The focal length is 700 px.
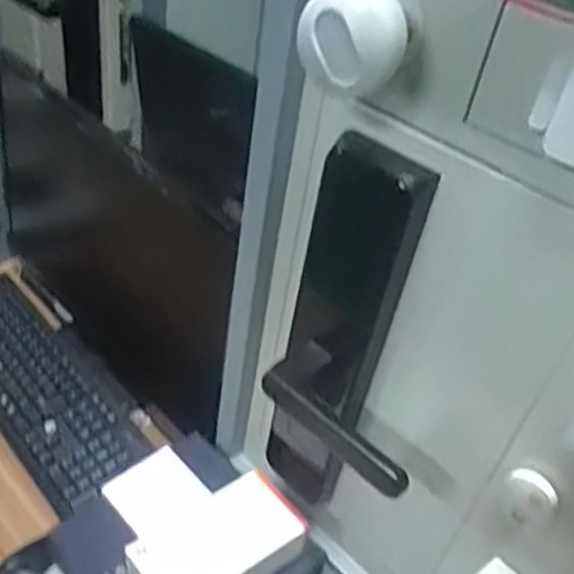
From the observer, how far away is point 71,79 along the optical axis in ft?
4.195

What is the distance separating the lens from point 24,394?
0.926m

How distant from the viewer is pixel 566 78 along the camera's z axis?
384mm

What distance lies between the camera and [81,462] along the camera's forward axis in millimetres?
836

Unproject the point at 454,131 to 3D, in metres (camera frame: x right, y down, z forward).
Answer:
(0.100, -0.093, 0.451)

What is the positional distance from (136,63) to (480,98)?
2.834 feet

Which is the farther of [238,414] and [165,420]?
[165,420]

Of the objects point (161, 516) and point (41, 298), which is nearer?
point (161, 516)

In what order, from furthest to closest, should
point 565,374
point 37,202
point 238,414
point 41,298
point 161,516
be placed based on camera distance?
point 37,202 → point 41,298 → point 238,414 → point 161,516 → point 565,374

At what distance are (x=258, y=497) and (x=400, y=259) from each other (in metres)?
0.281

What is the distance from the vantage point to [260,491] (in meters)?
0.659

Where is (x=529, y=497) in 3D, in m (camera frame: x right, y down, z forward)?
(0.169, 0.149, 0.504)

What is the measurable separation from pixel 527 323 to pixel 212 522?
33.9 cm

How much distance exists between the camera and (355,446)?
1.689 ft

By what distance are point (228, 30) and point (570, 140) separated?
1045mm

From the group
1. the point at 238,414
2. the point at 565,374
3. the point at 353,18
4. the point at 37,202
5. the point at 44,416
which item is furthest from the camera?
the point at 37,202

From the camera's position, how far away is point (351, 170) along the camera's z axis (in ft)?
1.659

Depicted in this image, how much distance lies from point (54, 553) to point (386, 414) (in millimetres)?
380

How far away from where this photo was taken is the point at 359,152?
1.607ft

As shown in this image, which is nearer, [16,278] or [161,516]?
[161,516]

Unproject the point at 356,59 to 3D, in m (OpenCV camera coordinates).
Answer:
(0.038, -0.128, 0.419)

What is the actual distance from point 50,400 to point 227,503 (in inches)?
14.91

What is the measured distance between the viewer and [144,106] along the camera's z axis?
1.210 m
